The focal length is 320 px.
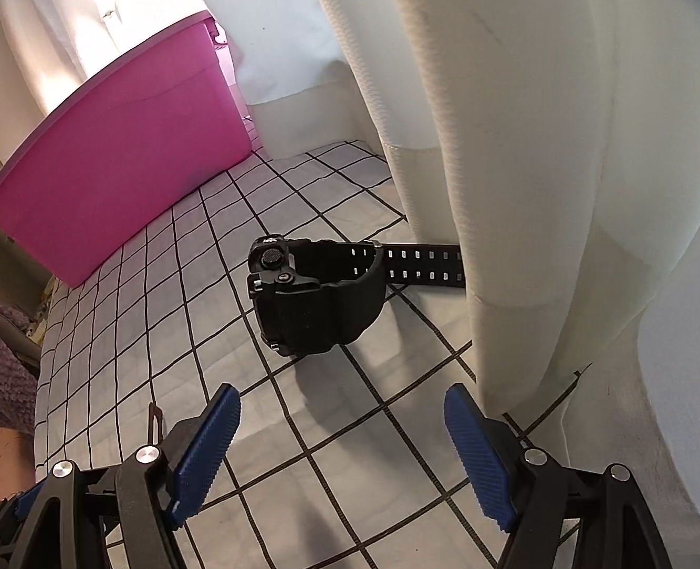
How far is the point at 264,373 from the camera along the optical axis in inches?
6.08

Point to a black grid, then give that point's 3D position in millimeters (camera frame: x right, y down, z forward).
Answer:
(341, 506), at (-3, 87, 105)

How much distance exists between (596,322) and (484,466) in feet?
0.18

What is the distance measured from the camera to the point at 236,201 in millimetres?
280

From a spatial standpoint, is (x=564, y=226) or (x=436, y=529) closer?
(x=564, y=226)

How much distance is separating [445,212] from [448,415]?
0.283ft

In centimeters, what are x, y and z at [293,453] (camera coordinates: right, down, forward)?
(-2.4, 7.2, 12.4)

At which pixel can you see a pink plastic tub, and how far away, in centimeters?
[121, 165], 25.7 centimeters

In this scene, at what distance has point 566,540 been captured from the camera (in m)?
0.07

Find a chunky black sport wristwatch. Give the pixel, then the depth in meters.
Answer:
(317,296), 0.116 meters

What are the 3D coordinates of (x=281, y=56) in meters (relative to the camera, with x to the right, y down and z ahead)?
(-0.060, -0.210, 0.237)

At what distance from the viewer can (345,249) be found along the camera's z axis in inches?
6.34

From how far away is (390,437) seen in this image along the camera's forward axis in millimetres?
119

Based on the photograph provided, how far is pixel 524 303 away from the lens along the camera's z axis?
70 mm

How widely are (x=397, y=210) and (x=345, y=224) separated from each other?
0.115ft

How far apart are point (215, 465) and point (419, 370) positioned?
0.09 m

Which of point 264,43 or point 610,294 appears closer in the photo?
point 610,294

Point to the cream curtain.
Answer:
(525, 165)

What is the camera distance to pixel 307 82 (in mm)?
261

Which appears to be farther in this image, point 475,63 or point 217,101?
point 217,101

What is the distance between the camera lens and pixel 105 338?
217 millimetres
